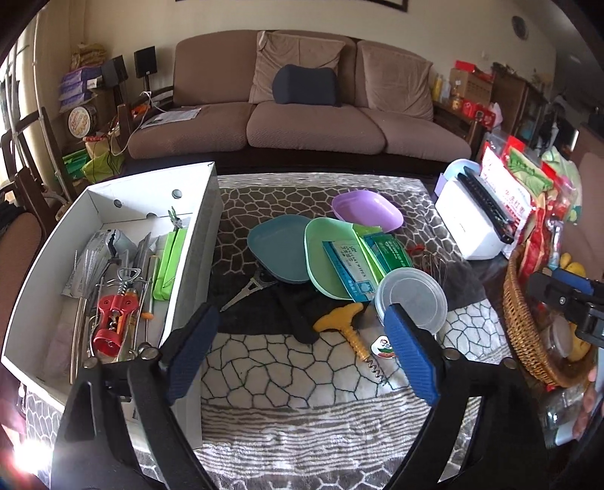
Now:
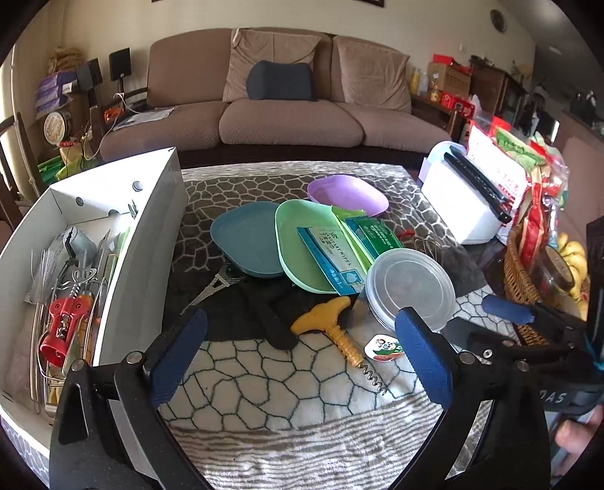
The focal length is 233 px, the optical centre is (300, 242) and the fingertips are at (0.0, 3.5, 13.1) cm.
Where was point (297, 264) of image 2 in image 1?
[321, 273]
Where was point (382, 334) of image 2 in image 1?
[386, 336]
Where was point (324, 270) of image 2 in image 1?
[343, 280]
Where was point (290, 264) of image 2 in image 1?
[315, 273]
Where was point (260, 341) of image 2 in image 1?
[287, 336]
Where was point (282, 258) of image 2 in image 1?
[309, 267]
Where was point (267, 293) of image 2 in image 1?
[295, 296]
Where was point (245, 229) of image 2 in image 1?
[278, 240]
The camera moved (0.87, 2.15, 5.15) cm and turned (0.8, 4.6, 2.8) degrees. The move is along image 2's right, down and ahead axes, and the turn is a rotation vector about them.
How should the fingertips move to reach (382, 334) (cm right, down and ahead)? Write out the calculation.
Match in image 1: (386, 336)
Lens distortion: too large to triangulate
Depth ≈ 17.5 cm
Right of the camera ≈ 6.9 cm
Down from the camera ≈ 7.7 cm
From the fingertips = (right, down, depth) − fingertips = (6.9, 7.7, 17.5) − (0.0, 3.5, 13.1) = (6.9, 4.2, 4.4) cm
Is that point where the fingertips would close? no
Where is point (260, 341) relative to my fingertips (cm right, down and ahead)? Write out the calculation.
Match in image 1: (287, 336)
Lens distortion: too large to triangulate
Depth ≈ 22.0 cm
Right of the camera ≈ -4.1 cm
Down from the camera ≈ 10.1 cm
From the fingertips = (right, down, depth) − fingertips = (-4.1, 10.1, 22.0) − (0.0, 3.5, 13.1) = (-4.1, 6.6, 8.9) cm
Is that point where the fingertips would close? no
